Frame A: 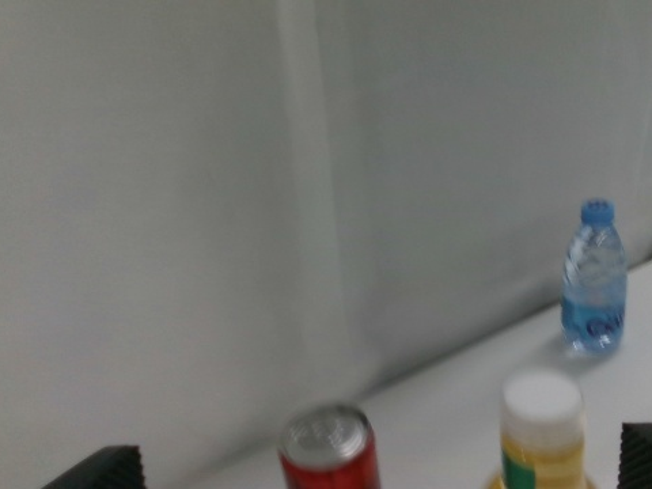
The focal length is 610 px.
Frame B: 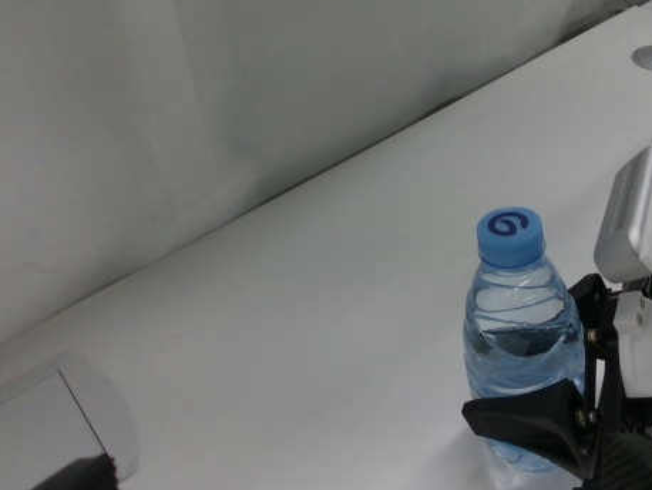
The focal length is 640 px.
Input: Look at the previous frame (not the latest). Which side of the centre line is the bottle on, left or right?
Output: Right.
